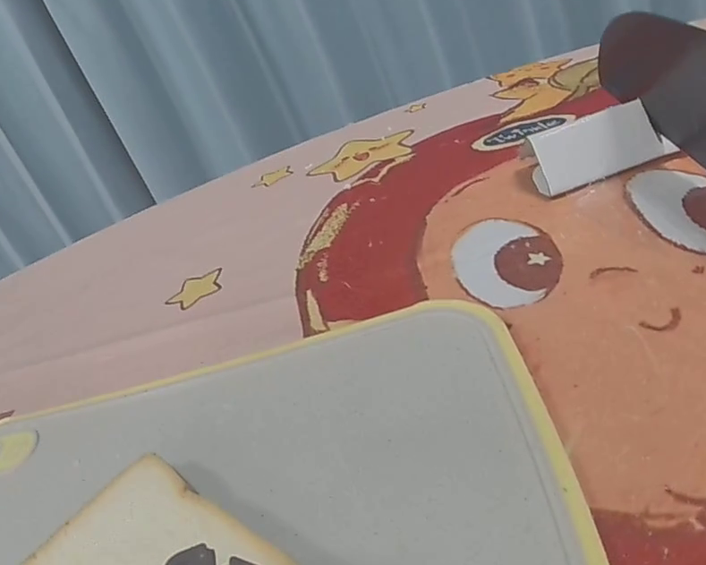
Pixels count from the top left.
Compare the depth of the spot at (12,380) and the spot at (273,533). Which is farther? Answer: The spot at (12,380)
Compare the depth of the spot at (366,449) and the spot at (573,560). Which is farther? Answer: The spot at (366,449)
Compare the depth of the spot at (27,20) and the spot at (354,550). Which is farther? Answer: The spot at (27,20)
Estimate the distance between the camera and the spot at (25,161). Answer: 86.3 centimetres
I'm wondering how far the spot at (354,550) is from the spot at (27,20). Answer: 105.4 centimetres
